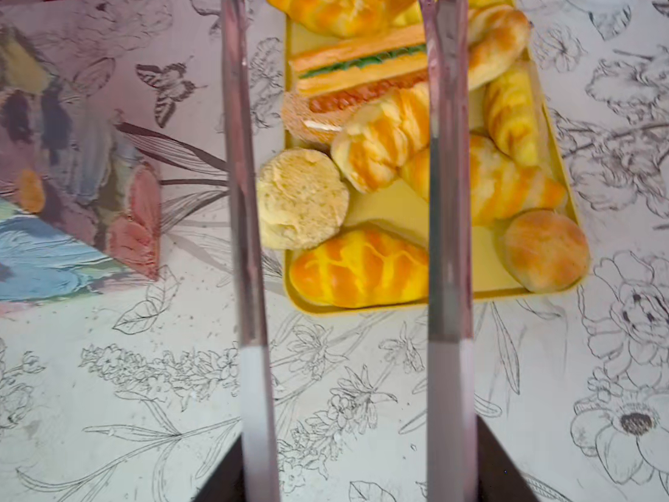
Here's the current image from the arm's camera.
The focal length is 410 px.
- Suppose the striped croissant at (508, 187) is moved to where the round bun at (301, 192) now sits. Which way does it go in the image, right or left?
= left
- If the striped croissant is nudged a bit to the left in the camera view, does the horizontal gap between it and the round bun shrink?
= yes
